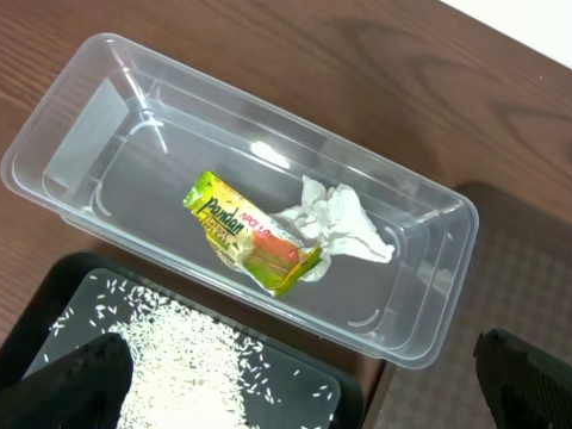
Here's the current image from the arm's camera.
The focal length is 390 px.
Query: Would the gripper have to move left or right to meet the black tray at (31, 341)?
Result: That's left.
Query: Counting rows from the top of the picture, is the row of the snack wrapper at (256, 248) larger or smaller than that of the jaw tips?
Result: The row number is smaller for the snack wrapper at (256, 248).
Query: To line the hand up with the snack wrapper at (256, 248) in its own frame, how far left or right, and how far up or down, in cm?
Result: Move the gripper 3.8 centimeters left and 10.1 centimeters down.
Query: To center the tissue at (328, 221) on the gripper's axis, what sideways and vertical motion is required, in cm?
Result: Aligning the claw with the tissue at (328, 221) in the gripper's frame takes 2.4 centimeters right and 8.2 centimeters down.
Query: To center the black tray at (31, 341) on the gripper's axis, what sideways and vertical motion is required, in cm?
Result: The sideways and vertical offset from the gripper's axis to the black tray at (31, 341) is 21.8 centimeters left and 15.6 centimeters down.
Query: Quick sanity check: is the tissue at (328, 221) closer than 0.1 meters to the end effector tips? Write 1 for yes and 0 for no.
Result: 0
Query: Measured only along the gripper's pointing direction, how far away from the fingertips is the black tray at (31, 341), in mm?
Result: 162 millimeters.
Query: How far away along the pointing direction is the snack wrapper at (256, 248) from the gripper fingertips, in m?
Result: Something like 0.218 meters.
